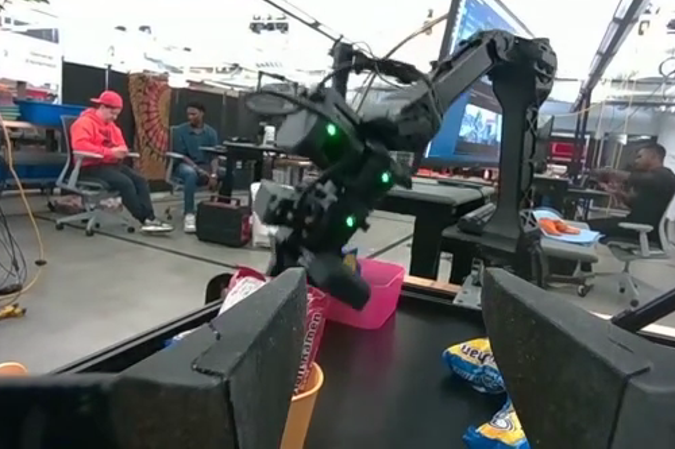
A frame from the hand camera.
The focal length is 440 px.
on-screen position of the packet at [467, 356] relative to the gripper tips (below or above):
below
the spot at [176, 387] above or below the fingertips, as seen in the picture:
below
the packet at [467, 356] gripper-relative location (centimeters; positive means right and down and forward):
11.2, 26.2, 30.2
